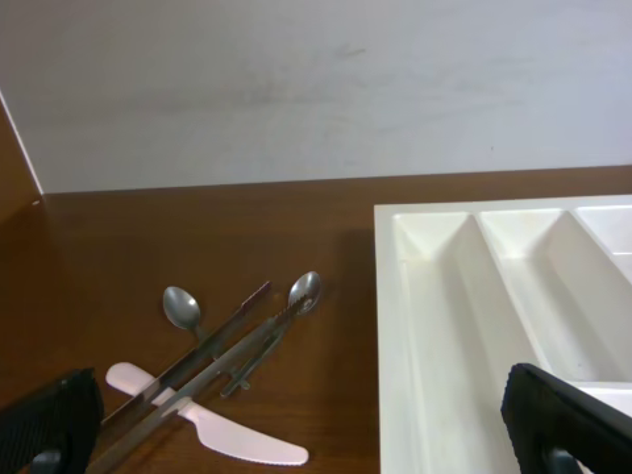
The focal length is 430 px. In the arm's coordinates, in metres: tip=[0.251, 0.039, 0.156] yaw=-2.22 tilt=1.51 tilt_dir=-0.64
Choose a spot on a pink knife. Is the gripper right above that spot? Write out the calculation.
Pink knife: at (228, 439)
Going straight down, the gripper lands: below the picture
Offset right in the picture ≈ -0.066 m
Offset up in the picture ≈ 0.105 m
Picture right, in the arm's axes = (cos(yaw), sin(yaw)) = (cos(-2.22), sin(-2.22)) = (-0.605, -0.797)
Picture up, in the arm's axes = (-sin(yaw), cos(yaw)) = (0.797, -0.605)
Move = offset right × picture right + offset up × picture up = -0.066 × (-0.605, -0.797) + 0.105 × (0.797, -0.605) = (0.124, -0.011) m
Target = tip + move = (0.251, 0.039) + (0.124, -0.011) = (0.375, 0.028) m
Distance to move = √(0.124² + (-0.011)²) = 0.124 m
Lined up (within 0.02 m)? 0.124 ≥ 0.02, so no
